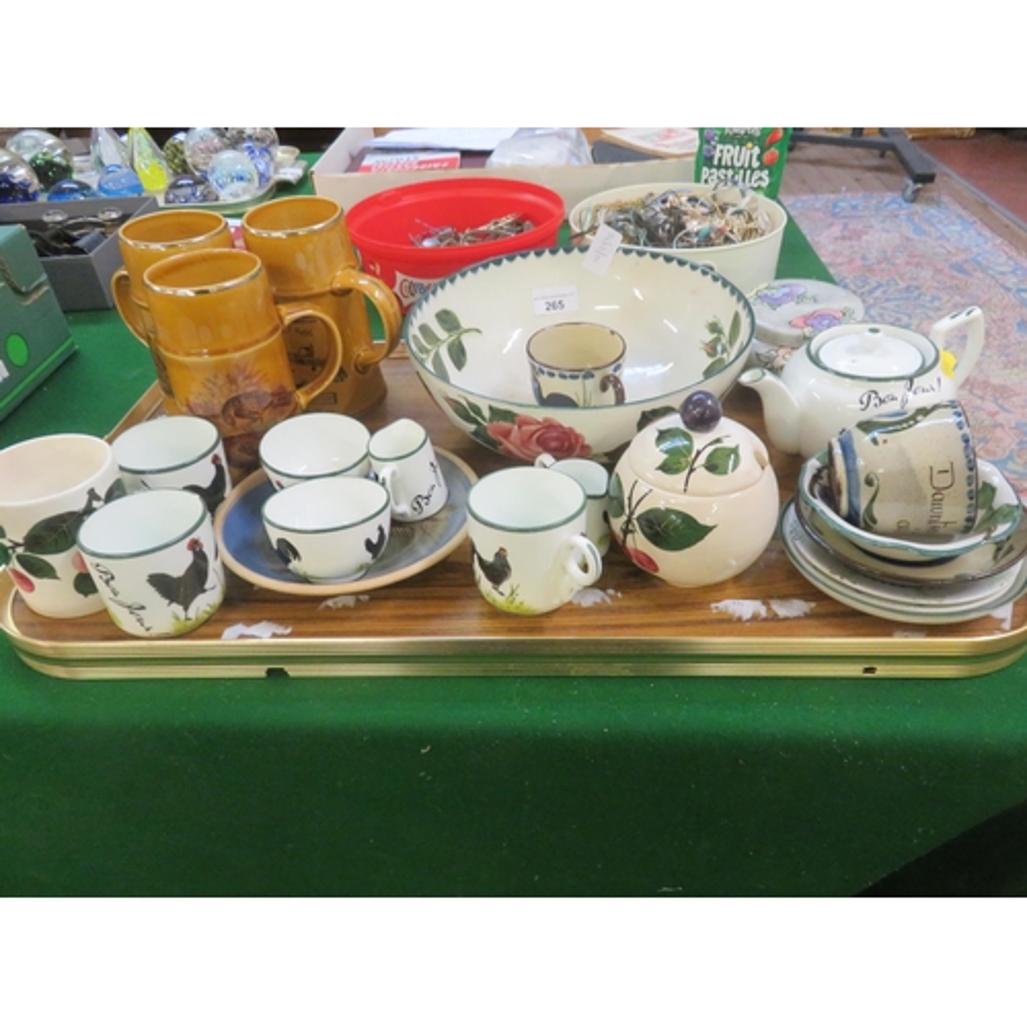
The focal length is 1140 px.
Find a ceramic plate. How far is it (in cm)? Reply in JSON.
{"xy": [381, 574], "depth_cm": 71.7}
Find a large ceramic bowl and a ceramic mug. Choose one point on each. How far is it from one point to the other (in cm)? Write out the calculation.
Large ceramic bowl: pixel (563, 290), depth ≈ 90.0 cm
Ceramic mug: pixel (231, 346), depth ≈ 77.9 cm
Difference across the image ≈ 24.1 cm
Depth difference = 90.0 − 77.9 = 12.1 cm
Total distance = √(difference across the image² + depth difference²) = √(24.1² + 12.1²) = 27.0 cm
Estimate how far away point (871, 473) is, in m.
0.676
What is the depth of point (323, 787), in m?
0.713
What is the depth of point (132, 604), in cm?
68.0
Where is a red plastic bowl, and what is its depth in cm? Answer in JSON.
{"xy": [446, 210], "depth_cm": 105.6}
